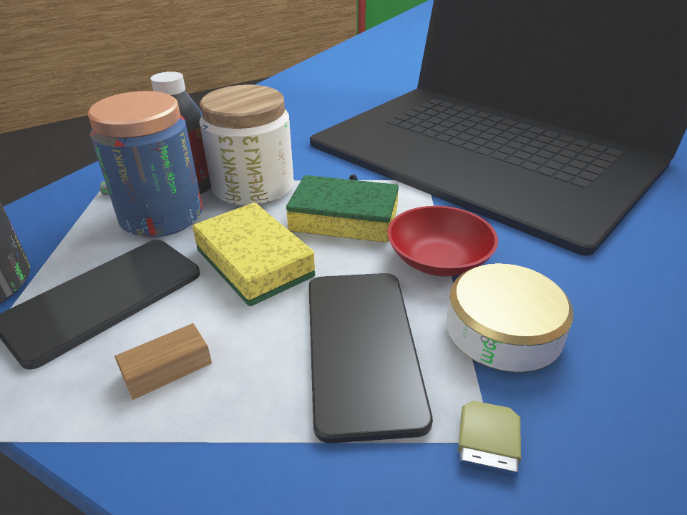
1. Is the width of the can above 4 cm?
Yes
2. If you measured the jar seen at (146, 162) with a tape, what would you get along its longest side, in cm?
~13.1 cm
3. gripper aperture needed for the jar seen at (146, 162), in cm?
~7.6 cm
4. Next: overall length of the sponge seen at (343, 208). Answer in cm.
~10.0 cm
